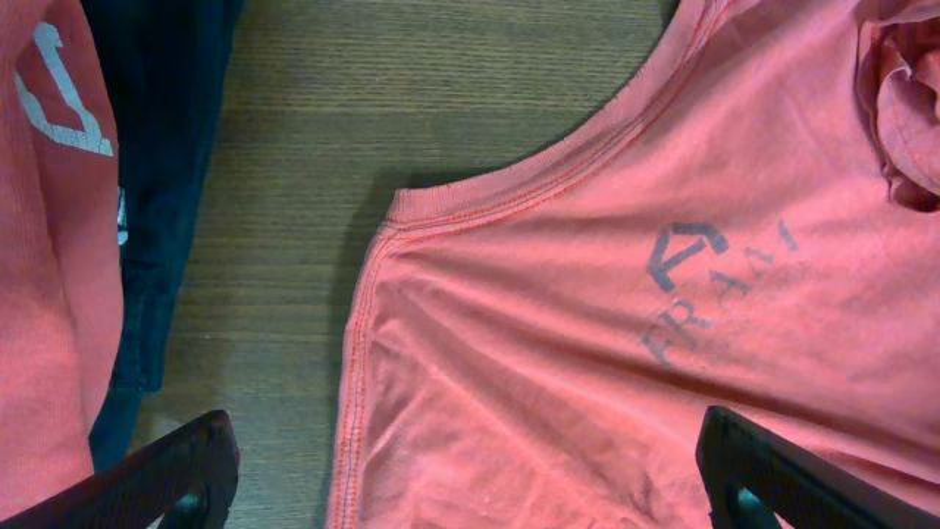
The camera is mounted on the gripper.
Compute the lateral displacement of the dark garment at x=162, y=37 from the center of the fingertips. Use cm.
Left: 11.0 centimeters
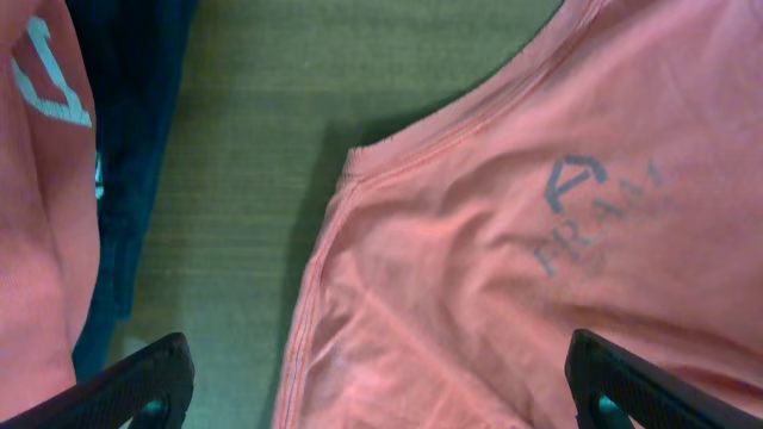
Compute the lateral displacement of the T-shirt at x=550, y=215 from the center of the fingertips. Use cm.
Right: 10.1 centimeters
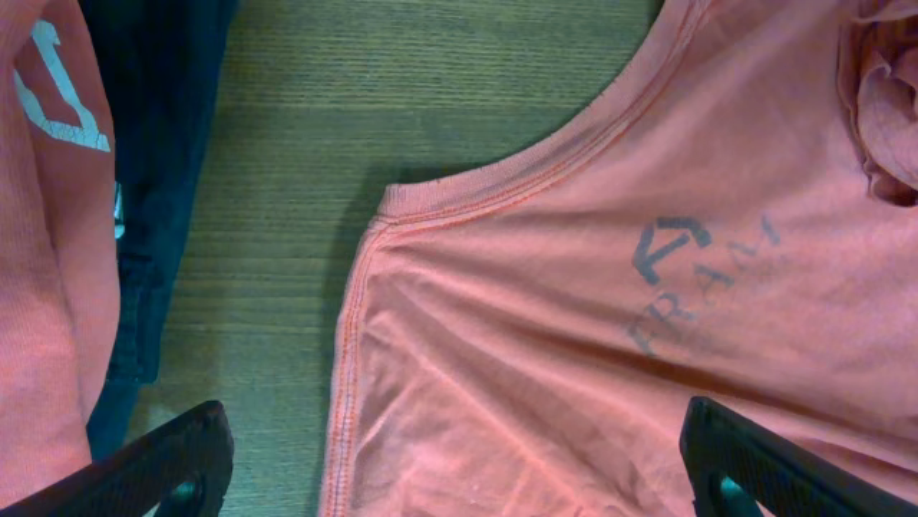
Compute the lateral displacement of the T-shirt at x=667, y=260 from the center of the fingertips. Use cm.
Right: 10.5 centimeters
